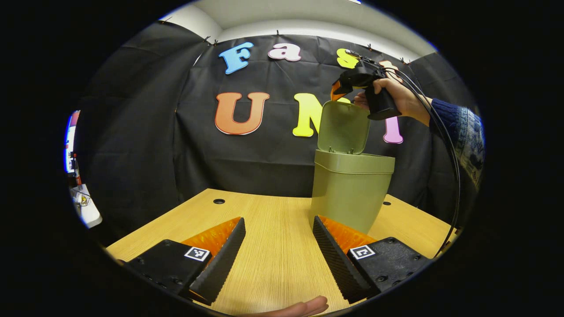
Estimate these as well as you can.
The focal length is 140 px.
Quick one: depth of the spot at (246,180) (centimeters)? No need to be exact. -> 70 cm.
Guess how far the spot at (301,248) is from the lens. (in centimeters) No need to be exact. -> 29 cm.
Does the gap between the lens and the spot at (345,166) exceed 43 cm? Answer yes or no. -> No.
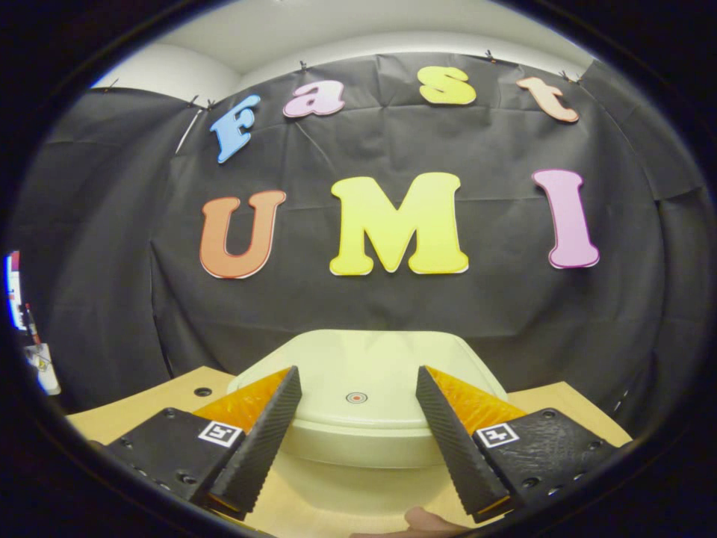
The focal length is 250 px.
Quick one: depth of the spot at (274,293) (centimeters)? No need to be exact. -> 63 cm.
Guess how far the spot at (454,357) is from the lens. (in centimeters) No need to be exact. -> 20 cm.
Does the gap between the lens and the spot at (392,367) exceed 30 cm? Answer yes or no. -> No.
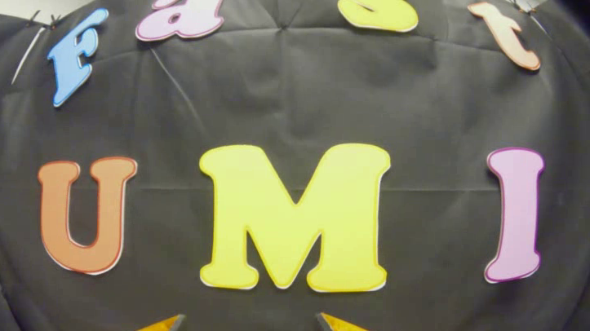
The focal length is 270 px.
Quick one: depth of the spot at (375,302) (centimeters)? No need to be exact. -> 40 cm.
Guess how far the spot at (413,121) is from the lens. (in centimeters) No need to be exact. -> 46 cm.
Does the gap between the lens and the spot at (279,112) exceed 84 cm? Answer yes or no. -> No.
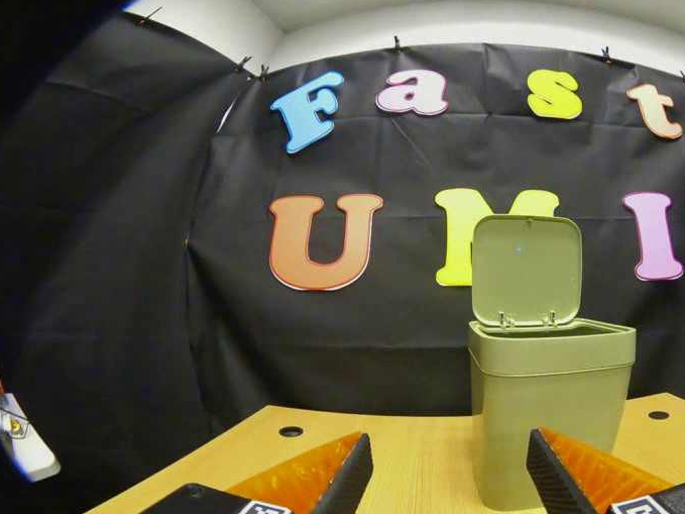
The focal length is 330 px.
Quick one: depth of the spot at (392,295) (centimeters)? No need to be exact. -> 76 cm.
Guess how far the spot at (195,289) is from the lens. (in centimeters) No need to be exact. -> 86 cm.
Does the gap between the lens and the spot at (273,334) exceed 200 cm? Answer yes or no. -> No.
